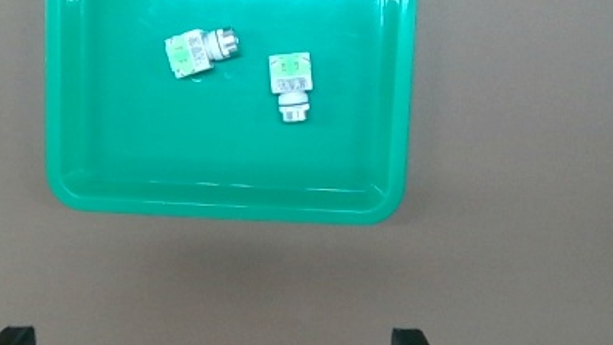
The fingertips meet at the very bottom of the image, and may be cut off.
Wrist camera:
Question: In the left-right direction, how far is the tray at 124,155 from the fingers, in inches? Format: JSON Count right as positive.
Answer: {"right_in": -4.6}

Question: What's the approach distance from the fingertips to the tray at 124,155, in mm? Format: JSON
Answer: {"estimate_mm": 421}

